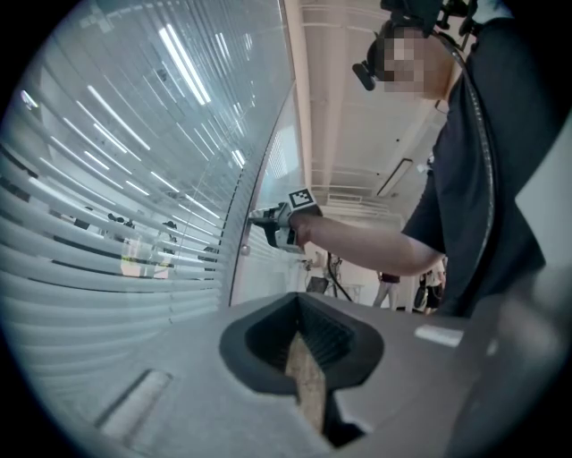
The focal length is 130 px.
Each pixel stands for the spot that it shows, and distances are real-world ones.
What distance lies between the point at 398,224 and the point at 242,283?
4.16m

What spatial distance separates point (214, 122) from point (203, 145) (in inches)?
2.79

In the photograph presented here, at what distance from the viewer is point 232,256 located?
357 mm

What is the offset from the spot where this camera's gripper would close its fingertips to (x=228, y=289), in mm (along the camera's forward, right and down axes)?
(223, -173, 118)

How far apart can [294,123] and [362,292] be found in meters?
3.15

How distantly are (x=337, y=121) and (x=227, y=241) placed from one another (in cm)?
270.5

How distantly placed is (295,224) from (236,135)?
310 mm

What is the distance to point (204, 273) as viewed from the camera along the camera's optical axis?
0.897 ft

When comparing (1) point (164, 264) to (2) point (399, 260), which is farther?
(2) point (399, 260)

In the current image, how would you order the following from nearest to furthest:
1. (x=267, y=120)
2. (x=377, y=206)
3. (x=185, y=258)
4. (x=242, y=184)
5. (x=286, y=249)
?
(x=185, y=258)
(x=286, y=249)
(x=242, y=184)
(x=267, y=120)
(x=377, y=206)

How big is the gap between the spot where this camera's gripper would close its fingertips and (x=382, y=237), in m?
0.24

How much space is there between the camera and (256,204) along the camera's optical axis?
44.1 centimetres

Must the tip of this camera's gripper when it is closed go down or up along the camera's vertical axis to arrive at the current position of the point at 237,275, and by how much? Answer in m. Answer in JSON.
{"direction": "down", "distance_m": 0.085}

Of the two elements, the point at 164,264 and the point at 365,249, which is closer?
the point at 164,264

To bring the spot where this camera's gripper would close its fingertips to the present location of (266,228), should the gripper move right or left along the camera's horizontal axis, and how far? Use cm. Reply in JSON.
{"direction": "left", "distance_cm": 6.7}

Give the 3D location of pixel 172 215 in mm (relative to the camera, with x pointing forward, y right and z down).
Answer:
(195, -204, -21)

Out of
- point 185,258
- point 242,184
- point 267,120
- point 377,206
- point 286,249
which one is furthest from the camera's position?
point 377,206

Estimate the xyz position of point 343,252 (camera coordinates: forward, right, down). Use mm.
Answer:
(283, 122, 57)

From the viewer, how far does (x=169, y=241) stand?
0.19 meters

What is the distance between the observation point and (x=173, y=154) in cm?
17.4

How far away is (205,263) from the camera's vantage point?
0.910 feet

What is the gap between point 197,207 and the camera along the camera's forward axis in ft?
0.81

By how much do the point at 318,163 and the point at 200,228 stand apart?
321.3 cm

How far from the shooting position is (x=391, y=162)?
2389 millimetres

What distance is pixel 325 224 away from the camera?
0.30m

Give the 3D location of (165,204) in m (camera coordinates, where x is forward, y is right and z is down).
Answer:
(0.178, -0.205, -0.038)

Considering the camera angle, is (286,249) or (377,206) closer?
(286,249)
